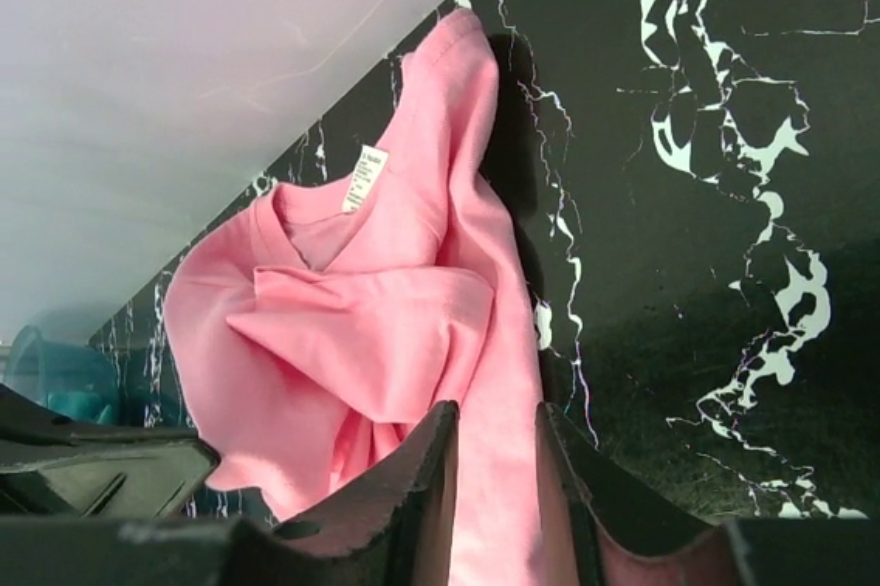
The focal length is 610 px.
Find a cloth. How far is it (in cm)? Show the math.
Pixel: (321, 323)
Edge pixels: (187, 400), (535, 351)
Size in pixels = sqrt((535 - 187)^2 + (400 - 351)^2) = 351 px
Actual size ≈ 15.5 cm
Depth = focal length * actual size / size in pixels = 610 * 15.5 / 351 = 26.9 cm
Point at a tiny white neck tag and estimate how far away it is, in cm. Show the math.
Pixel: (369, 165)
Edge pixels: (352, 212), (376, 150)
Size in pixels = sqrt((376 - 352)^2 + (212 - 150)^2) = 66 px
Actual size ≈ 3.8 cm
Depth = focal length * actual size / size in pixels = 610 * 3.8 / 66 = 35.1 cm
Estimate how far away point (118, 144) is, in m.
0.389
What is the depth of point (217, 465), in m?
0.245
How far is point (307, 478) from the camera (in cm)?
27.2
